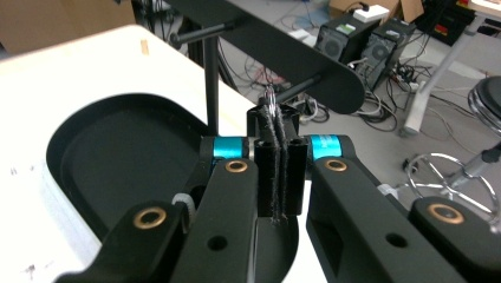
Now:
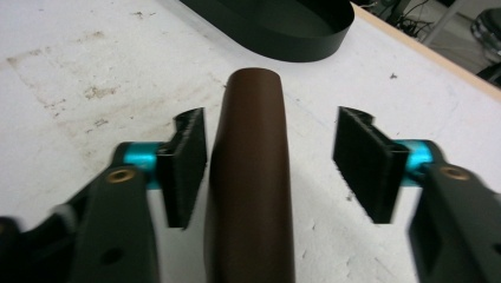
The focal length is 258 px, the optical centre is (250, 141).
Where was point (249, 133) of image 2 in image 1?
out of view
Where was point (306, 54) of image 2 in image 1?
out of view
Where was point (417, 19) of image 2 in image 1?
[414, 64]
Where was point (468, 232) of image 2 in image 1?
on the gripper
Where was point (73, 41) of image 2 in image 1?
out of view
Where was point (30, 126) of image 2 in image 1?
out of view
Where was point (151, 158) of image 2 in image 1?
out of view
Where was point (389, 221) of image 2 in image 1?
on the gripper
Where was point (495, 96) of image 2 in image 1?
out of view
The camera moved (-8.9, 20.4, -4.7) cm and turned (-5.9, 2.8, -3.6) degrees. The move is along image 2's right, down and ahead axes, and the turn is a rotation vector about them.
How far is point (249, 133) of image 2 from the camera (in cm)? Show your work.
In image 1: out of view, so can't triangulate
Estimated depth ~ 11.0 cm
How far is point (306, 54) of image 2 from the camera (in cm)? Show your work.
In image 1: out of view, so can't triangulate
Estimated depth ~ 25.8 cm
